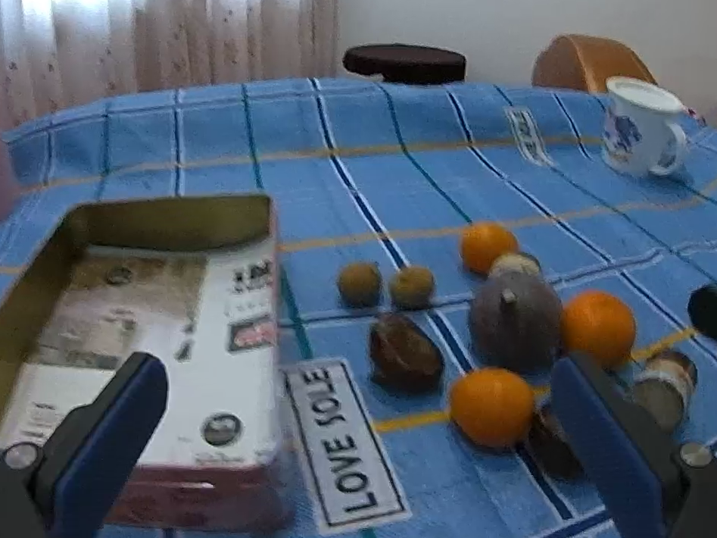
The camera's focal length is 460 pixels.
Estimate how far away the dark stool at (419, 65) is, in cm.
219.5
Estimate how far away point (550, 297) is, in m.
0.218
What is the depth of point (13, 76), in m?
0.818
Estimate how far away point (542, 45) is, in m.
2.310
